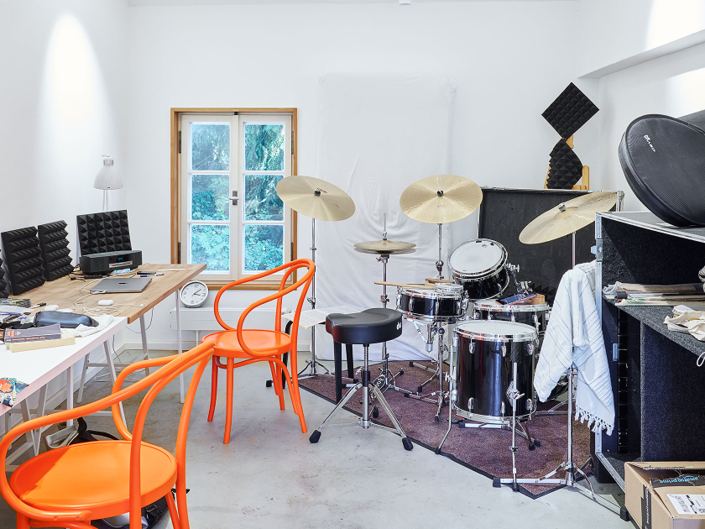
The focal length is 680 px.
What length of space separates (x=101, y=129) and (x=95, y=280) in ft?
4.64

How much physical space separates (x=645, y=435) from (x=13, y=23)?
3711mm

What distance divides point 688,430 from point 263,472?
6.26 ft

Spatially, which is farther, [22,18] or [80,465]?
[22,18]

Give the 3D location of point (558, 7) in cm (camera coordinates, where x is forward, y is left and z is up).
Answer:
(514, -158, 196)

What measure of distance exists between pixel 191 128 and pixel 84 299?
2.51 meters

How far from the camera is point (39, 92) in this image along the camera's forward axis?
4.02 m

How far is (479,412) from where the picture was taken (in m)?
3.30

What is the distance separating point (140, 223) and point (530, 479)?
3744mm

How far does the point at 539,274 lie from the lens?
4691mm

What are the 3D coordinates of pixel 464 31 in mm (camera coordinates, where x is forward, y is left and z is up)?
(5237, -871, 1804)

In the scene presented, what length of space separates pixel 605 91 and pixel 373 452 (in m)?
3.16

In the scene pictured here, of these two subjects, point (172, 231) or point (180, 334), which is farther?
point (172, 231)

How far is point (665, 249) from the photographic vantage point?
294 cm

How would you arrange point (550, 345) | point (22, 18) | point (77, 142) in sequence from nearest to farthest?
point (550, 345) < point (22, 18) < point (77, 142)

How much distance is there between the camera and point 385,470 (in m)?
3.30

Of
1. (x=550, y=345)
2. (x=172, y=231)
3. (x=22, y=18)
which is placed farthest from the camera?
(x=172, y=231)

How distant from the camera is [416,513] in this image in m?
2.88

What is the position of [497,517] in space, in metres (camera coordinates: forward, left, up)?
(2.82, -0.61, -1.06)

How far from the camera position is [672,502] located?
224cm

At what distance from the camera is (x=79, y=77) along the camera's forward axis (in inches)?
180

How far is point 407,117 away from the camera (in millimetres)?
5174
